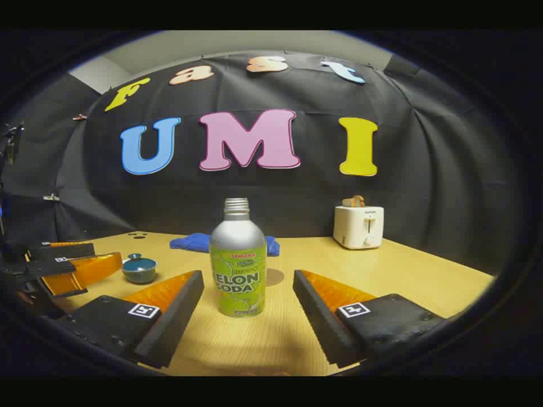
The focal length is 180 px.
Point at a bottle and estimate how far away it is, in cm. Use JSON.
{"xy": [237, 260], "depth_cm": 19.2}
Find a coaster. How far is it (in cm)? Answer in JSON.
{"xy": [275, 277], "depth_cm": 36.5}
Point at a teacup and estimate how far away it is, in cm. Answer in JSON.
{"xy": [139, 269], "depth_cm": 27.9}
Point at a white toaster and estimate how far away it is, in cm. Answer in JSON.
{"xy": [358, 226], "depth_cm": 50.5}
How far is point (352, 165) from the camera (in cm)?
61.3
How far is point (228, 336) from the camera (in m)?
0.174
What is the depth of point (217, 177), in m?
0.688
